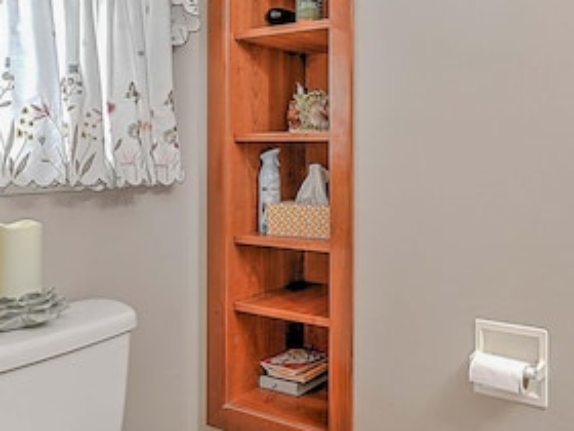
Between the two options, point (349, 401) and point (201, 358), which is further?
point (201, 358)

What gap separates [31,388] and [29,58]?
2.25 ft

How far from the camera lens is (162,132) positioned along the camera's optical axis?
1.63 metres

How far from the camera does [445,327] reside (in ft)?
4.35

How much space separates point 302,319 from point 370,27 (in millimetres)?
786

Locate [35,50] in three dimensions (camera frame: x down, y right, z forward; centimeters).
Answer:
(-37, -53, 138)

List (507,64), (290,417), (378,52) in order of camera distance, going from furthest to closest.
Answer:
(290,417) → (378,52) → (507,64)

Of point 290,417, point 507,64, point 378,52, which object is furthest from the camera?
point 290,417

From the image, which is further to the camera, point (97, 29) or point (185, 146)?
point (185, 146)

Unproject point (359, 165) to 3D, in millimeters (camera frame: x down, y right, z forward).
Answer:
(-129, 190, 1441)

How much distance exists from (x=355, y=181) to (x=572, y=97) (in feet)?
1.89

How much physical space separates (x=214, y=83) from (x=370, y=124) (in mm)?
546

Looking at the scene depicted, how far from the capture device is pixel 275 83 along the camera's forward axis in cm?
186

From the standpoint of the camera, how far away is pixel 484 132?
1.21 m

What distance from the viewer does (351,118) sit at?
1434 mm

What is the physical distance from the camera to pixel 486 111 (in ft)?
3.94

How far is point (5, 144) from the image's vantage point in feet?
4.43

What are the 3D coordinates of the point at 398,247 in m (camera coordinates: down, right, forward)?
(0.07, 0.28, 1.39)

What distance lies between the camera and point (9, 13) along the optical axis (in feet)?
4.38

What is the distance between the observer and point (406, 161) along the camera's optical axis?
1349 mm

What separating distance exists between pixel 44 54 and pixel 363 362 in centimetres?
103

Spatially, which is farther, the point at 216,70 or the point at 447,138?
the point at 216,70

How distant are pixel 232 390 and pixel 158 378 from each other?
0.21 meters
